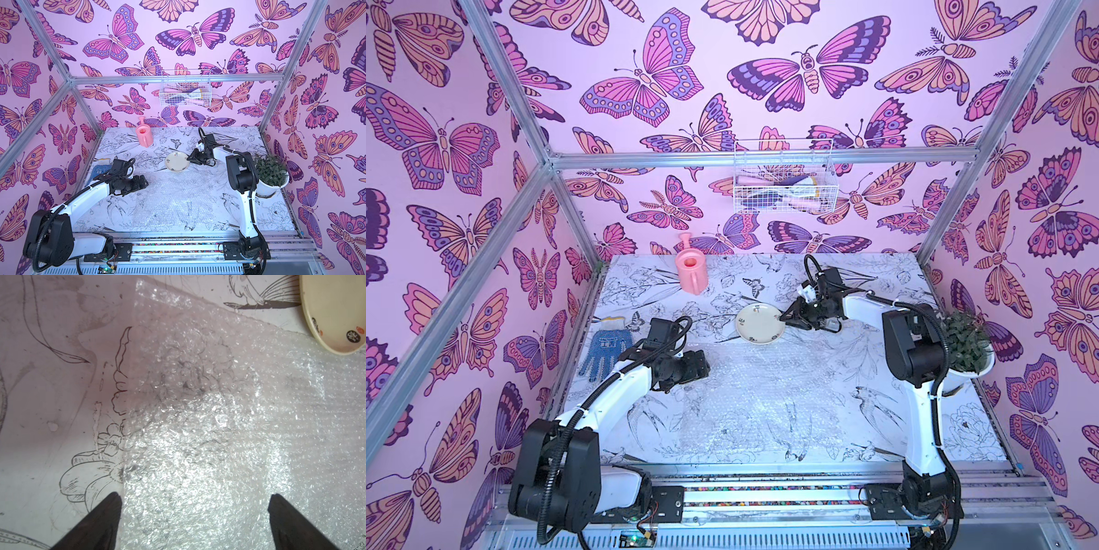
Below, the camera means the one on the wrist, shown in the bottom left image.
Input: The plate at x=344, y=299 within 40 cm of the fingers' ends? Yes or no?
Output: Yes
Input: Current distance from fingertips to the bubble wrap at x=225, y=426 in centimeters? Leave out the unit.
Output: 8.7
